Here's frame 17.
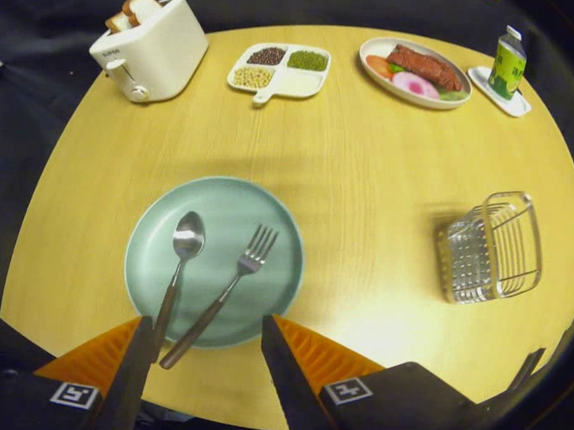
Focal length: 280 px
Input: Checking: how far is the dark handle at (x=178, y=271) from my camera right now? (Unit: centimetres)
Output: Roughly 29.3 cm from the viewpoint.
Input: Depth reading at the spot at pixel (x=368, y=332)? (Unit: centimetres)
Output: Maybe 25.4 cm.
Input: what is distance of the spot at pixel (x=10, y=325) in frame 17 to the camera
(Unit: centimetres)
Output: Roughly 27.3 cm from the viewpoint.
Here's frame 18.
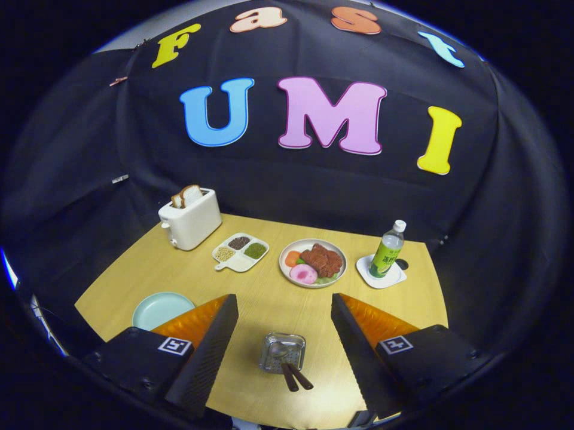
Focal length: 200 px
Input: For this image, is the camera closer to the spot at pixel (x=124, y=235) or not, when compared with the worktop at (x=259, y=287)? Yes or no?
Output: No
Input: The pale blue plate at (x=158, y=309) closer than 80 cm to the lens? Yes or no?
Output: Yes
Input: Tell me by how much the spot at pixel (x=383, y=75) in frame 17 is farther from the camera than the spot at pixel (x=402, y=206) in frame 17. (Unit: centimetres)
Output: The spot at pixel (x=383, y=75) in frame 17 is farther by 8.0 cm.
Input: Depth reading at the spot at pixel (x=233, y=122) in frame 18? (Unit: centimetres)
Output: 64.0 cm, roughly.
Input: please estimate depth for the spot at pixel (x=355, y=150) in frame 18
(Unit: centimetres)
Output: It's about 62.2 cm away.
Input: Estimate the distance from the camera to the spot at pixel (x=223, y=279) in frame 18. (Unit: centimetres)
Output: It's about 52.3 cm away.
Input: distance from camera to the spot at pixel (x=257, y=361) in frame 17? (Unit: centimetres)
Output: About 24.8 cm from the camera.
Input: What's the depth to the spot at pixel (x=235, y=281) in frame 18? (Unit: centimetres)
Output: I'd say 51.7 cm.
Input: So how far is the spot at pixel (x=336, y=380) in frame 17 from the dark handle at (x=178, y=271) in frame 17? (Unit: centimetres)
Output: approx 25.5 cm
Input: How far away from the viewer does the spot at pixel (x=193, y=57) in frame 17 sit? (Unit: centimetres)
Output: About 42.5 cm from the camera.
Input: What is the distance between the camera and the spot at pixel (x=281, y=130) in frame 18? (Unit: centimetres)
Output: Looks like 63.4 cm.
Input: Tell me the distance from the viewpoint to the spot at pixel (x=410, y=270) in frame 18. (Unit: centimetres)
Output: Roughly 50.9 cm from the viewpoint.
